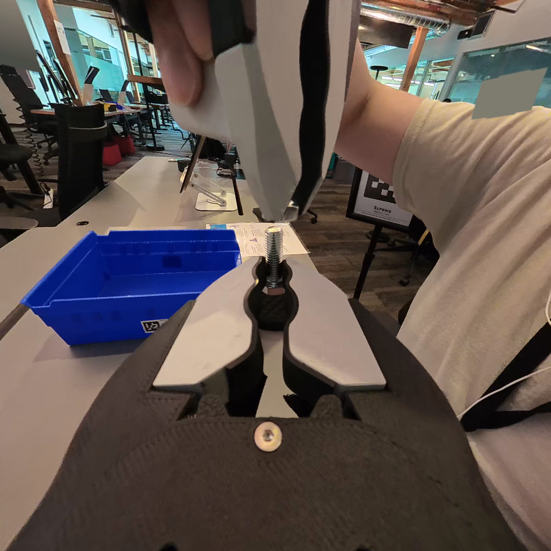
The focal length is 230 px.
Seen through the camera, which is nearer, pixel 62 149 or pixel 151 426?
pixel 151 426

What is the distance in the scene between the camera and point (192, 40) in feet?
0.24

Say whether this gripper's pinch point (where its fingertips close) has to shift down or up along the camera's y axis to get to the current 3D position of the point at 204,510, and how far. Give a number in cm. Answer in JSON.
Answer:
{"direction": "down", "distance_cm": 5.0}

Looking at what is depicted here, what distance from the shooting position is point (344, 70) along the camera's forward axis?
10.2 centimetres

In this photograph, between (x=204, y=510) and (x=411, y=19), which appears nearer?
(x=204, y=510)

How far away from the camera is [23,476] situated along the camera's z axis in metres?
0.24

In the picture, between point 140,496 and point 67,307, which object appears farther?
point 67,307

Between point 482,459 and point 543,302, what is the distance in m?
0.18

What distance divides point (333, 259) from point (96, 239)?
1.78 m

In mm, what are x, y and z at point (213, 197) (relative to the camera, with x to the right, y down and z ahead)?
(-253, -317, 944)

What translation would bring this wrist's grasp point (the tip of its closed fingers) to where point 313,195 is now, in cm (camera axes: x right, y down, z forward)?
(1.9, -3.1, -3.0)

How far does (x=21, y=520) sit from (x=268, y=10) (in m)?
0.41

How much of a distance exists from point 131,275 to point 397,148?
1.793ft

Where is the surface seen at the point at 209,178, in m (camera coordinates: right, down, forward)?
(-0.377, -0.556, 1.323)

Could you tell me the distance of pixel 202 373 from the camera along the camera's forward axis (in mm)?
67

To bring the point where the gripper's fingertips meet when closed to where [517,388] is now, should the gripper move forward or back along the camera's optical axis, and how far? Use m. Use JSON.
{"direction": "forward", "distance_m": 0.086}

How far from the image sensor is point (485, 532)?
0.04 m

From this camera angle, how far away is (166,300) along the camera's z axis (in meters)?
0.33

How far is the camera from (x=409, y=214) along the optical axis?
77.7 cm

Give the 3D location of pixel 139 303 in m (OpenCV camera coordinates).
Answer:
(-0.193, 0.040, 0.327)

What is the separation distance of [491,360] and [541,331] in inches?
2.05

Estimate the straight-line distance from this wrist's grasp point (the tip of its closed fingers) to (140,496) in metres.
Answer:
0.12

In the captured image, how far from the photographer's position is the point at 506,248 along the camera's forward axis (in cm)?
25.2

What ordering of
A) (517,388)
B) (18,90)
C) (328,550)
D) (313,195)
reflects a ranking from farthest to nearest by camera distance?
(18,90) > (517,388) > (313,195) > (328,550)

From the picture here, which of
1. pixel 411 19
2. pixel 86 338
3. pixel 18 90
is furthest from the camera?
pixel 411 19

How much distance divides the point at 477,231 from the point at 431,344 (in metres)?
0.15

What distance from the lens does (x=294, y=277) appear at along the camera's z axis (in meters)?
0.11
